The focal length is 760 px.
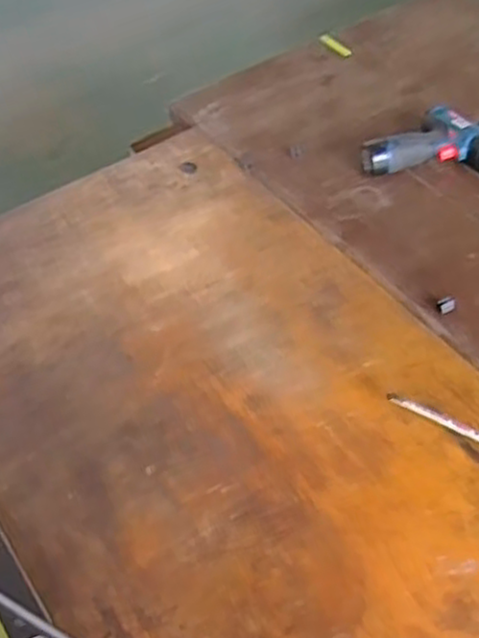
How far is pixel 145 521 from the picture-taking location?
33.90 inches

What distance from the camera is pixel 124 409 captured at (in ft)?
3.192

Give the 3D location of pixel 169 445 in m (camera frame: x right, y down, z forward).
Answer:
(-0.086, 0.157, 0.925)

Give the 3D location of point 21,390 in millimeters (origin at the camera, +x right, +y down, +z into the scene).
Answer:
(-285, 98, 1014)

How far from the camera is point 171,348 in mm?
1031

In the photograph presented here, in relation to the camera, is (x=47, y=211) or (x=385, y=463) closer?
(x=385, y=463)

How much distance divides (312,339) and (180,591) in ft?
1.268

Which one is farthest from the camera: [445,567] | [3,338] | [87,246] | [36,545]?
[87,246]

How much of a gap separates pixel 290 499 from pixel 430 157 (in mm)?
642

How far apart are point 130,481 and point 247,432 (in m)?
0.154

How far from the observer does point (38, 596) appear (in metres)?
0.804

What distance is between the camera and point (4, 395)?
3.322ft

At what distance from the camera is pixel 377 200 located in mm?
1198

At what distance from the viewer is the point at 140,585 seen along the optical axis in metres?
0.808

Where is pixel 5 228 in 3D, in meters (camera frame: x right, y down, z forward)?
(-0.357, -0.131, 1.227)

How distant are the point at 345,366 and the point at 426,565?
29.7 cm

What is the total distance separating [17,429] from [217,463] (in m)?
0.266

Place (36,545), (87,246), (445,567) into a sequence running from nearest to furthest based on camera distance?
1. (445,567)
2. (36,545)
3. (87,246)

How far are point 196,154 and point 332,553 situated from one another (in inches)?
29.86

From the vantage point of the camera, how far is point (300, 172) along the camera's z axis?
4.157ft

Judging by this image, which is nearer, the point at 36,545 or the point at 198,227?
the point at 36,545

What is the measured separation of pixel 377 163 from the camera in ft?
4.001

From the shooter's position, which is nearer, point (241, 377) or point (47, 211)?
point (241, 377)
